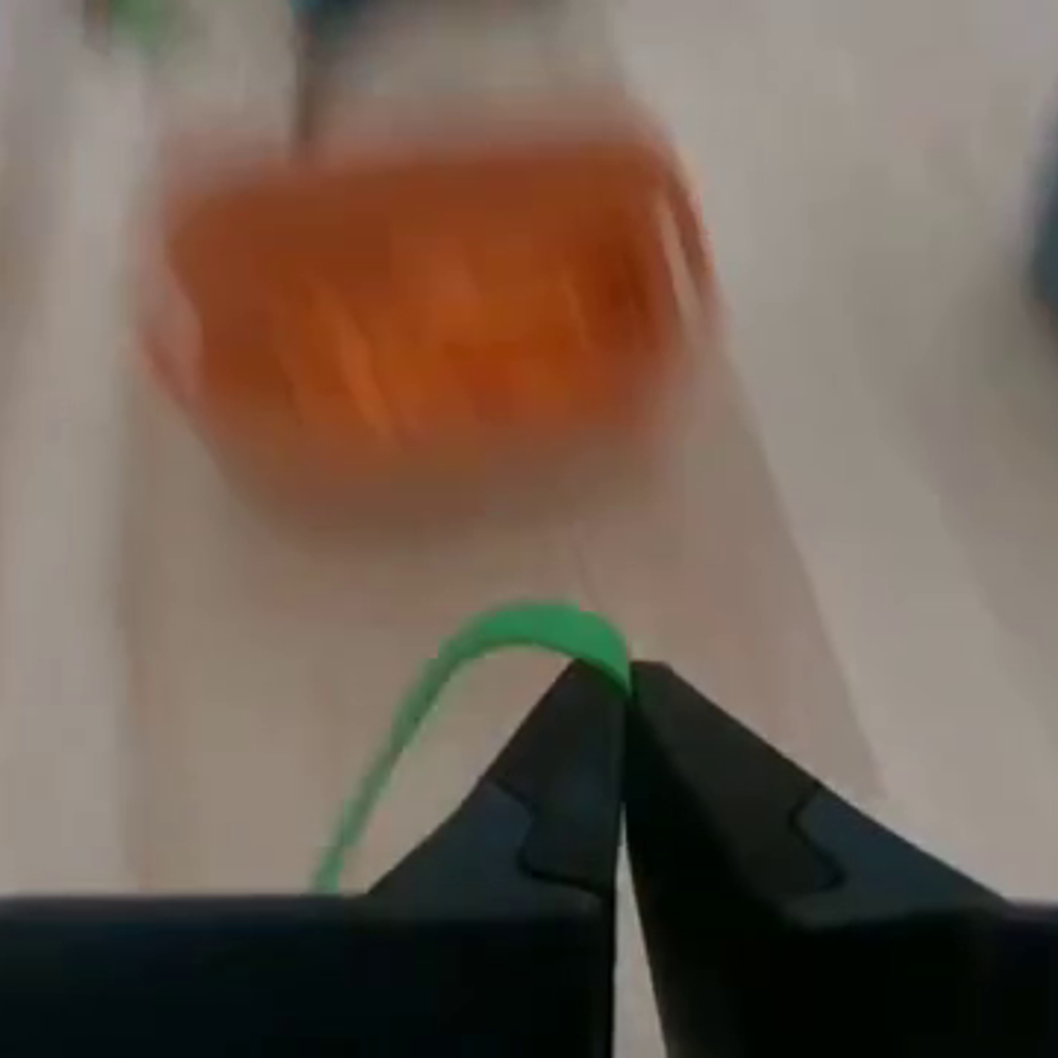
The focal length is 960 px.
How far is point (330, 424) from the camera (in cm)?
25.7
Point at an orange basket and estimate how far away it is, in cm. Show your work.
Location: (424, 307)
Edge pixels: (147, 336), (709, 287)
Span in pixels = √((709 - 147)² + (336 - 287)²) = 564 px
Physical span ≈ 15.4 cm
Distance = focal length × physical span / span in pixels = 960 × 15.4 / 564 = 26.2 cm
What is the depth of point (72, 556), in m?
0.28
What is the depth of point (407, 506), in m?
0.28
